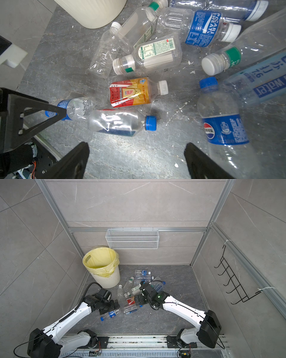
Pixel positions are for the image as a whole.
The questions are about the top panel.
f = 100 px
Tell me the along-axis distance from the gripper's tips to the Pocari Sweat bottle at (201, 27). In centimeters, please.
The Pocari Sweat bottle at (201, 27): 17 cm.

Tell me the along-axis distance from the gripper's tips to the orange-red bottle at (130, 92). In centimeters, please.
The orange-red bottle at (130, 92): 13 cm.

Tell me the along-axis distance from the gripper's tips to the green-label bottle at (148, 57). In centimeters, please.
The green-label bottle at (148, 57): 16 cm.

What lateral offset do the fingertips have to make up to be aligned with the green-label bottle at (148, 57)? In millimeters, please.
About 28 mm to the right, I think.

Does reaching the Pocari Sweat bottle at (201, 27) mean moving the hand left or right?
For the Pocari Sweat bottle at (201, 27), it's right.

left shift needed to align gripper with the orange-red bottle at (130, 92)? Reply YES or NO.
YES.

